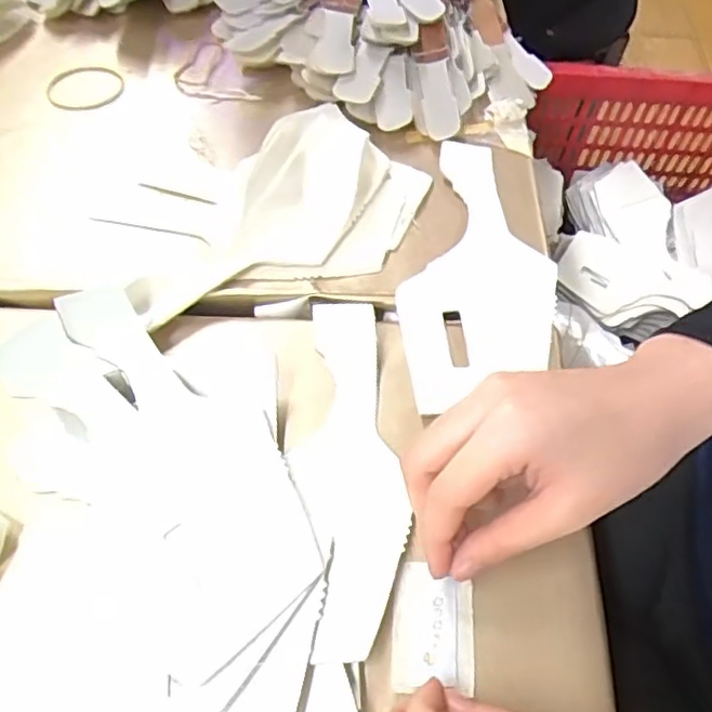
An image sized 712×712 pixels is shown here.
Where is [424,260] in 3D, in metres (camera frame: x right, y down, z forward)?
(0.041, -0.056, 0.385)

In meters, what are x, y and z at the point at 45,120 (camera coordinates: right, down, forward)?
(-0.206, -0.156, 0.433)

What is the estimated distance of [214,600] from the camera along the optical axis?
0.898 ft

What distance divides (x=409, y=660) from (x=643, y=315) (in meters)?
0.548

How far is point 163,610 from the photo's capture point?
27.3cm

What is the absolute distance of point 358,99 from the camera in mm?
407

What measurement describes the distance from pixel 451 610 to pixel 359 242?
0.206 m

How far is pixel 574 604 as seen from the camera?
0.984ft

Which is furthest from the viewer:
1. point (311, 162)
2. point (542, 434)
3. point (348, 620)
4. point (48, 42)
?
point (48, 42)

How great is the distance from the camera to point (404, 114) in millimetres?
424

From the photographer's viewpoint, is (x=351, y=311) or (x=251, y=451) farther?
(x=351, y=311)

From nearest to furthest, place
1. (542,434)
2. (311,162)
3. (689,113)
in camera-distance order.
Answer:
1. (542,434)
2. (311,162)
3. (689,113)

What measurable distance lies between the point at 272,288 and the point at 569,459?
0.194 metres

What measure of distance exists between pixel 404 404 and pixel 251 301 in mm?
106

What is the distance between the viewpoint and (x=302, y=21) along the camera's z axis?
0.445 m

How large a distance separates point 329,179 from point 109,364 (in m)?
0.169

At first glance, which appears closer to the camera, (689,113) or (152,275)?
(152,275)

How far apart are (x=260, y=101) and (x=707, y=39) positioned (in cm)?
164.2

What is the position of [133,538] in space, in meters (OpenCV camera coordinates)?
(-0.099, 0.081, 0.290)

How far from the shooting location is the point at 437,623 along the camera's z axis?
0.294m

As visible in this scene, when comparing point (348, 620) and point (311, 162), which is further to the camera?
point (311, 162)

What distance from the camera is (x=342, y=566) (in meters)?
0.293

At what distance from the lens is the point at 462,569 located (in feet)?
0.912
